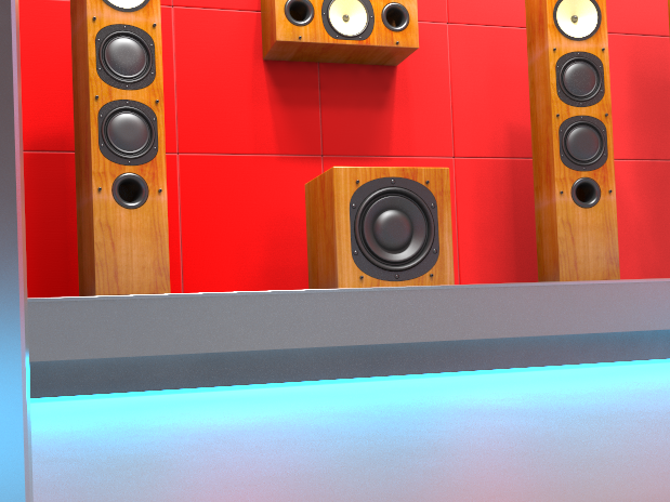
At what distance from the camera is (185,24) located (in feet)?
10.9

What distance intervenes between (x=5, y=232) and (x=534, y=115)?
315 centimetres

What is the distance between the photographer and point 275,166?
335 cm

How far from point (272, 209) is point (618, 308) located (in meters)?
1.23

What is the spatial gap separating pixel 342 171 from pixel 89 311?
32.4 inches

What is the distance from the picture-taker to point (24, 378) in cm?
25

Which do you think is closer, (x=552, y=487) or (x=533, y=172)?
(x=552, y=487)

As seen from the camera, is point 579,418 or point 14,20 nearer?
point 14,20

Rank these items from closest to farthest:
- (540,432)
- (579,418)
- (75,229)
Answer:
(540,432)
(579,418)
(75,229)

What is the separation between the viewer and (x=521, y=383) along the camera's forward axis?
2251 millimetres

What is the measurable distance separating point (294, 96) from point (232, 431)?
204cm

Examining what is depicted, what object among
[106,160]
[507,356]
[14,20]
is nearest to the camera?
[14,20]

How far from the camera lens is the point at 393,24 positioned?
351 centimetres

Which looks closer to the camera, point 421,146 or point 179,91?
point 179,91

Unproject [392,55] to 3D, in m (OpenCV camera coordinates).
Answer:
(0.20, -0.68, 3.36)

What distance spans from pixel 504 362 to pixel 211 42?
4.83 ft

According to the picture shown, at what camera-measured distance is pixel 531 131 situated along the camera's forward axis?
130 inches

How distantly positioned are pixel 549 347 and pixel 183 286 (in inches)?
48.0

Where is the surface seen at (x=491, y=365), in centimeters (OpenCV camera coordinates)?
(47, 34, 287)

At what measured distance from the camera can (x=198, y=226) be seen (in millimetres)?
3262

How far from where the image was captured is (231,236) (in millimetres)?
3288

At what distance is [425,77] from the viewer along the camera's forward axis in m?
3.53

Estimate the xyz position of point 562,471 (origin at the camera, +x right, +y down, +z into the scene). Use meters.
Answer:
(0.24, 0.23, 0.99)
